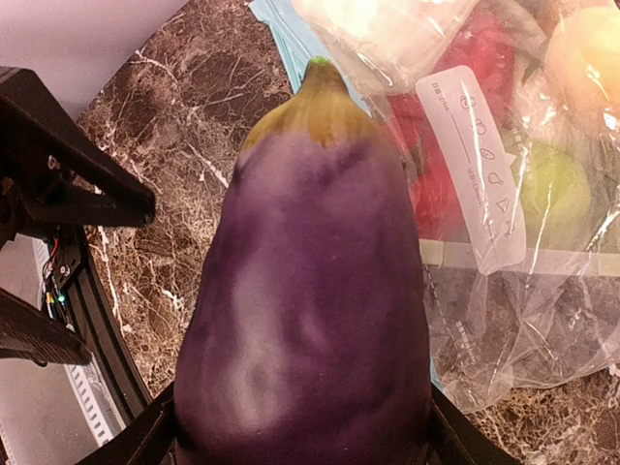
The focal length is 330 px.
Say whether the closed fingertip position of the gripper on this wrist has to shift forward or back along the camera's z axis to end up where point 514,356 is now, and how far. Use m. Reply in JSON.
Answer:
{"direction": "forward", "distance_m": 0.088}

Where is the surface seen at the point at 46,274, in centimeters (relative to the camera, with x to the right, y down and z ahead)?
(-34.9, 5.7, 36.0)

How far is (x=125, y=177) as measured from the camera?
0.102m

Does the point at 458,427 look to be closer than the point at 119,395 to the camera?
Yes

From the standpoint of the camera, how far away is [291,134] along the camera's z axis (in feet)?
0.216

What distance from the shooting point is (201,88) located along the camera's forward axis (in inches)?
13.28

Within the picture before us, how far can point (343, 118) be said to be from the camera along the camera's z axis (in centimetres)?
6.8

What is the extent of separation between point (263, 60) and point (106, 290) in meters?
0.301

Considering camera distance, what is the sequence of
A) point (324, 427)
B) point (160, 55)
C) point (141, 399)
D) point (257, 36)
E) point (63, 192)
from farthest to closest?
point (160, 55) → point (257, 36) → point (141, 399) → point (63, 192) → point (324, 427)

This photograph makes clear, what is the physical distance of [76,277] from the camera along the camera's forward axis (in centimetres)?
34.7

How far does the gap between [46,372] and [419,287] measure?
1.629 ft

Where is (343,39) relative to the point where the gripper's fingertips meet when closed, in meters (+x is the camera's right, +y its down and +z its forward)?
(0.017, -0.132, 0.027)

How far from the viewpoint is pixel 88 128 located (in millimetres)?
416

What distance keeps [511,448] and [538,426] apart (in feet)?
0.077

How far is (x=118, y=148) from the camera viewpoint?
0.370 metres

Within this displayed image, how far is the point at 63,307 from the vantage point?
1.146 ft

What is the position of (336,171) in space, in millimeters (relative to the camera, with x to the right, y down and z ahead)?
(7, -12, 63)

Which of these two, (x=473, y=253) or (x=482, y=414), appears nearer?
(x=473, y=253)

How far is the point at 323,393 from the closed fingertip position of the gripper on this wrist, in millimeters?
44

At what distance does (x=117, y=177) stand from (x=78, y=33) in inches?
18.83

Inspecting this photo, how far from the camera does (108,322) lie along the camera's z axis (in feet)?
1.021

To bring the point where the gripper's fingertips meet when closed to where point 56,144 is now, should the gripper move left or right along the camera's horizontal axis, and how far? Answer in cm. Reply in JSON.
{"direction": "left", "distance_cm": 8.1}

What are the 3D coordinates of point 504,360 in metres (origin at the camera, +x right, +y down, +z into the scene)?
(0.137, 0.086, 0.184)

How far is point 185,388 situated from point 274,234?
0.041 metres

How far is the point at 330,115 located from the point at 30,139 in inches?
4.47

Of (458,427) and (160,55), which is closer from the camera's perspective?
(458,427)

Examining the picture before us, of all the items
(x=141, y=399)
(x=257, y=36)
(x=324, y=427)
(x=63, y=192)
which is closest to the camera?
(x=324, y=427)
